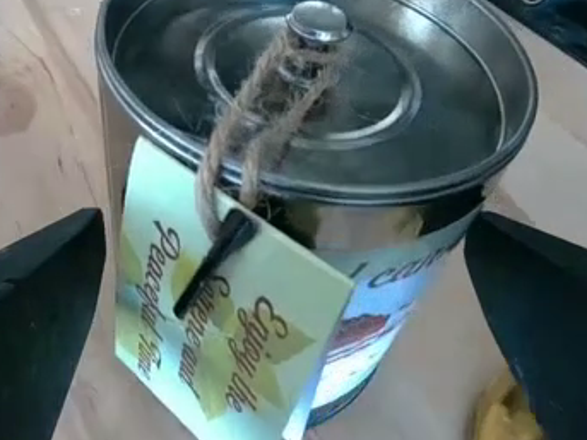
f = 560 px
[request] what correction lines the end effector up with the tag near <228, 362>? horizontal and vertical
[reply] Left 1.2 cm and down 1.0 cm
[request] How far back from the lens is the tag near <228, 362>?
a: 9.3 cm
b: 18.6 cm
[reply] a
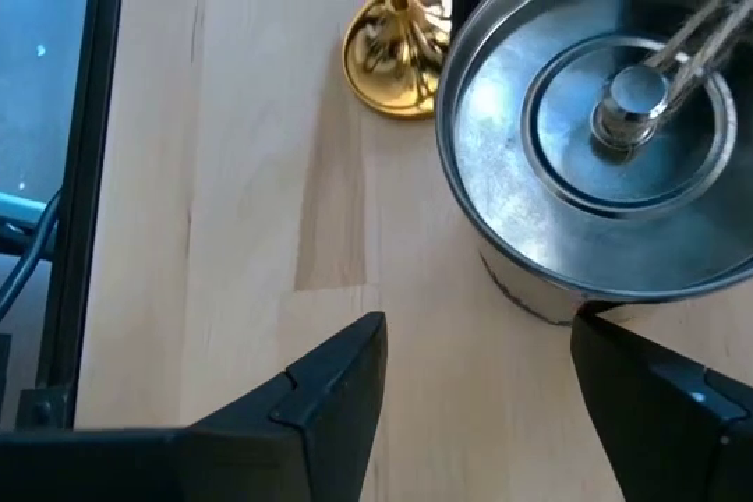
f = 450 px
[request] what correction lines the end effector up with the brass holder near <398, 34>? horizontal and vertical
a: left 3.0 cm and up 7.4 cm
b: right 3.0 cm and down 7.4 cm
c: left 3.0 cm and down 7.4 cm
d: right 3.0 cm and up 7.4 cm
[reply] a
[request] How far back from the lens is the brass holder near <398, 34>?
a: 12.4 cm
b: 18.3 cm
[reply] b
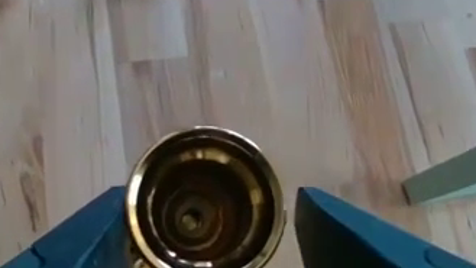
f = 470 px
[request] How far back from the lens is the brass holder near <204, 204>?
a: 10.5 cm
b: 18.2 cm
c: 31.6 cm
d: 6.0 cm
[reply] a
